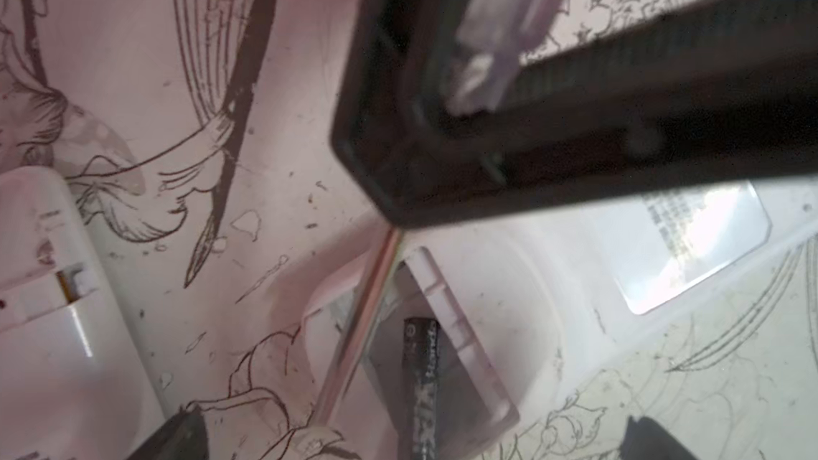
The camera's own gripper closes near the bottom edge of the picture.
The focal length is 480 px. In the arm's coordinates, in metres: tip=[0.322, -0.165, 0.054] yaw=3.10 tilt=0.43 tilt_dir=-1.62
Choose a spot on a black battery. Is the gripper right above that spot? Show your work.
Black battery: pixel (417, 417)
Where the gripper would land: (406, 379)
Offset right in the picture ≈ 0.002 m
Offset up in the picture ≈ -0.008 m
Picture right, in the arm's axes = (cos(yaw), sin(yaw)) = (cos(3.10), sin(3.10)) = (-0.999, 0.042)
Picture up, in the arm's axes = (-sin(yaw), cos(yaw)) = (-0.042, -0.999)
Move = offset right * picture right + offset up * picture up = 0.002 * (-0.999, 0.042) + (-0.008) * (-0.042, -0.999) = (-0.002, 0.008) m
Goal = tip + move = (0.322, -0.165) + (-0.002, 0.008) = (0.320, -0.157) m
Distance to move = sqrt((-0.002)^2 + 0.008^2) = 0.008 m
Lined up (within 0.02 m)? 0.008 < 0.02, so yes
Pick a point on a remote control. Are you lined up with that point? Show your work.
Remote control: pixel (543, 324)
Where the gripper would land: (406, 379)
Offset right in the picture ≈ 0.034 m
Offset up in the picture ≈ 0.013 m
Picture right, in the arm's axes = (cos(yaw), sin(yaw)) = (cos(3.10), sin(3.10)) = (-0.999, 0.042)
Picture up, in the arm's axes = (-sin(yaw), cos(yaw)) = (-0.042, -0.999)
Move = offset right * picture right + offset up * picture up = 0.034 * (-0.999, 0.042) + 0.013 * (-0.042, -0.999) = (-0.035, -0.012) m
Goal = tip + move = (0.322, -0.165) + (-0.035, -0.012) = (0.287, -0.177) m
Distance to move = sqrt((-0.035)^2 + (-0.012)^2) = 0.037 m
Lined up (within 0.02 m)? 0.037 >= 0.02, so no
